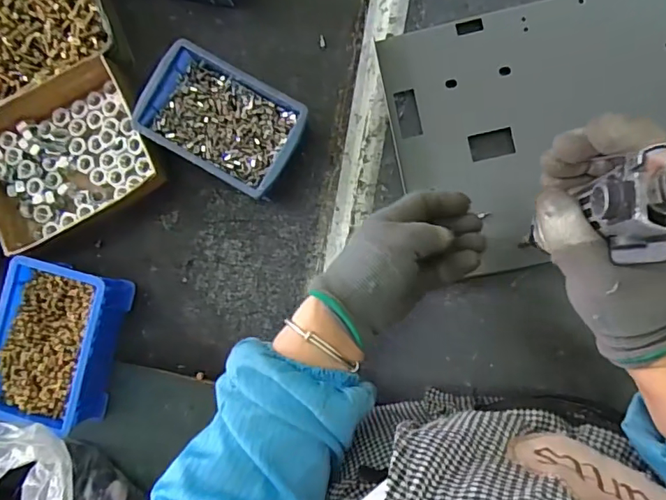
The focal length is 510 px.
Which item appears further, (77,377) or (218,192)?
(218,192)

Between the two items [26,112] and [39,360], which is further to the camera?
[26,112]

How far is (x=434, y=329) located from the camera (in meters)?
0.466

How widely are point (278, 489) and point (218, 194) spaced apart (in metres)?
0.293

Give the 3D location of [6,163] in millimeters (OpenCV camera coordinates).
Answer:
(-320, -84, 525)

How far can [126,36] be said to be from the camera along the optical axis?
54.7 cm

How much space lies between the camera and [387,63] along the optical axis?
1.584 ft

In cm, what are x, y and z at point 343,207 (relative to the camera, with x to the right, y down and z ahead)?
(1.1, -4.1, 49.5)

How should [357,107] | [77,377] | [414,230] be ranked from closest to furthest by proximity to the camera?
[414,230] < [77,377] < [357,107]

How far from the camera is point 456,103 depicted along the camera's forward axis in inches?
18.63

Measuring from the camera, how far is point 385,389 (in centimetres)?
46.5

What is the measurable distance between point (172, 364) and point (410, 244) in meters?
0.283

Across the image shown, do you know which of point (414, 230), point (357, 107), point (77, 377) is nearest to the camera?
point (414, 230)

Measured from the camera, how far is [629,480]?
0.258 metres

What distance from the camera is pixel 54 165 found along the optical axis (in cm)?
52.7

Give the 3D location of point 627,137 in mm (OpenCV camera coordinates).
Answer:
(149, -57, 249)

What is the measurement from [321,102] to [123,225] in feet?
0.765

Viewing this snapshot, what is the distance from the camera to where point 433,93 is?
1.567 ft

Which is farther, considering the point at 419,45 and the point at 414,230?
the point at 419,45

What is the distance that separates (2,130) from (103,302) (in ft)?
0.715

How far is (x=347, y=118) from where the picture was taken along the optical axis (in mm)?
507

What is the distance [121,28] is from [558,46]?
439mm

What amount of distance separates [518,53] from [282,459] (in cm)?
40.6
